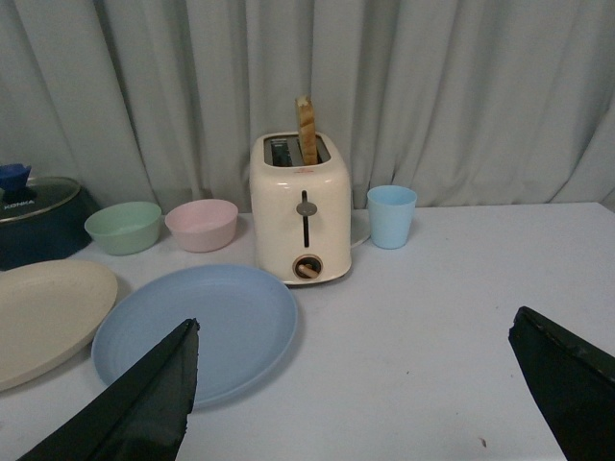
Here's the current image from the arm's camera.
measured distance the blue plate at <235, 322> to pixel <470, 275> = 338 millimetres
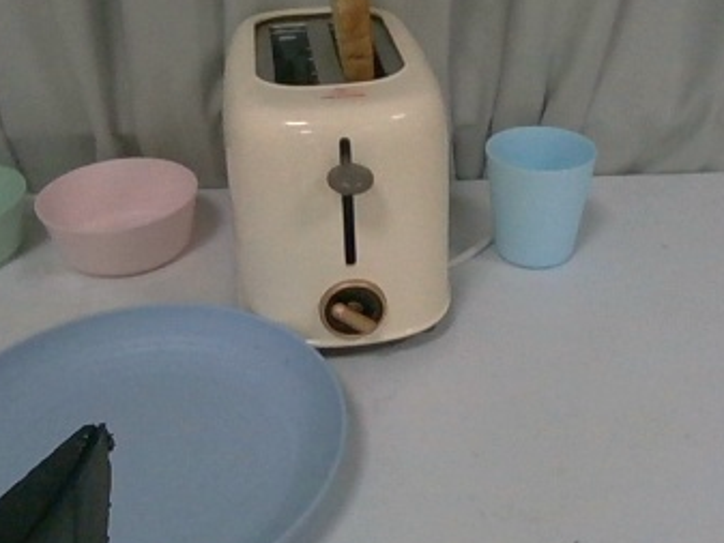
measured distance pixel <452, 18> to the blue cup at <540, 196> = 152 millimetres
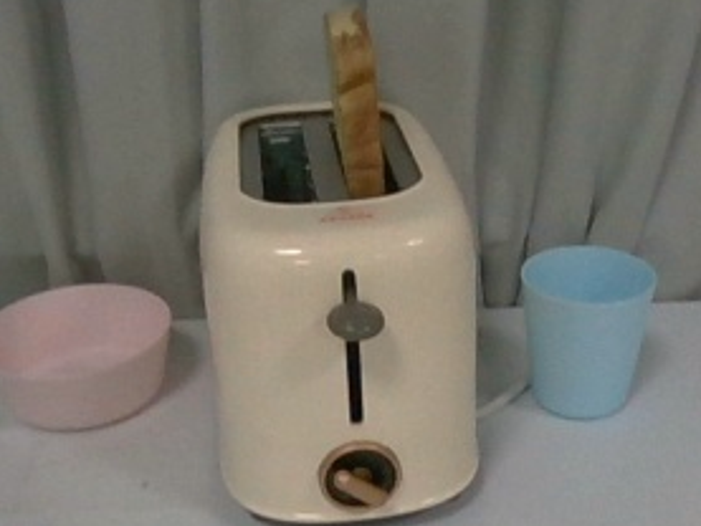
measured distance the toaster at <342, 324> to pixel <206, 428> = 195 millimetres
